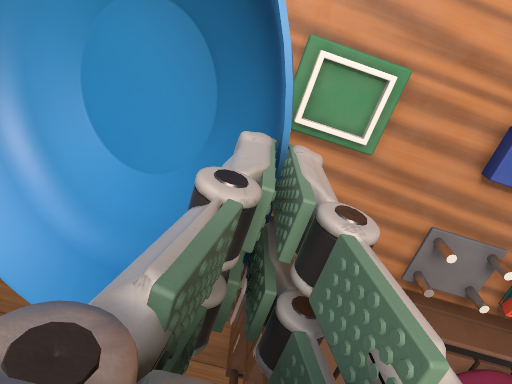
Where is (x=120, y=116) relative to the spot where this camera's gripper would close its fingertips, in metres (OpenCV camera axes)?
(-0.094, -0.062, 0.125)

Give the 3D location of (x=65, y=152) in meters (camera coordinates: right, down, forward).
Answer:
(-0.139, -0.029, 0.272)

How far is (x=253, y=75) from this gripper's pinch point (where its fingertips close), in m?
0.093

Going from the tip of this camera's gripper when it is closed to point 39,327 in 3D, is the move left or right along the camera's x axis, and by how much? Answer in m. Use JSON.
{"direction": "left", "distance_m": 0.023}

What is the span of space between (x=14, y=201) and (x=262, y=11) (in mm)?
213

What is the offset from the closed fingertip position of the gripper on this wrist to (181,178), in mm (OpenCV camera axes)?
(-49, -19, 112)

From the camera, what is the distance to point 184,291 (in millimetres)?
53

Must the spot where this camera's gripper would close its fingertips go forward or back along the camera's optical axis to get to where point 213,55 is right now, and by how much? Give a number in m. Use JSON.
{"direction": "forward", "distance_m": 0.082}

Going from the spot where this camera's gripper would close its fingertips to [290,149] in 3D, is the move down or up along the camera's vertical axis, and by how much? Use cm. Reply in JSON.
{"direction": "up", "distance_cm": 2.5}

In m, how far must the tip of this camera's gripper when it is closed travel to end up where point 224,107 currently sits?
0.105

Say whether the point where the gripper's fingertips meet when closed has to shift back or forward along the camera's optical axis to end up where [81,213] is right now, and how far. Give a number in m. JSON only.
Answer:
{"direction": "forward", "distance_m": 0.140}

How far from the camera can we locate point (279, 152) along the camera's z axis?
0.422 feet

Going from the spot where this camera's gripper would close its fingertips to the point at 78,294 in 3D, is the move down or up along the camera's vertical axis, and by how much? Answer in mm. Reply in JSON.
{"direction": "down", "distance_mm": 53}

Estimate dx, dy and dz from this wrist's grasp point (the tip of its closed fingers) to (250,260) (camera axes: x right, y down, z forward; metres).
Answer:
(-0.003, 0.016, 0.011)

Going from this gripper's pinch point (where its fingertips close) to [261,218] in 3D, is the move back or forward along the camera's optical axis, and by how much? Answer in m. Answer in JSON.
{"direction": "back", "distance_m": 0.034}

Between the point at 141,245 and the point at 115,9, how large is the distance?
151 millimetres

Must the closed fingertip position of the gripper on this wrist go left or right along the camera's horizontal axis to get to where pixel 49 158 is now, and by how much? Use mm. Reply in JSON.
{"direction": "left", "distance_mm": 153}

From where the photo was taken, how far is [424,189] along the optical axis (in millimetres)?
586

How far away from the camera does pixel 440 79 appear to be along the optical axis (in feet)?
1.698

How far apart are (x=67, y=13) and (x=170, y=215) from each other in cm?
14.8
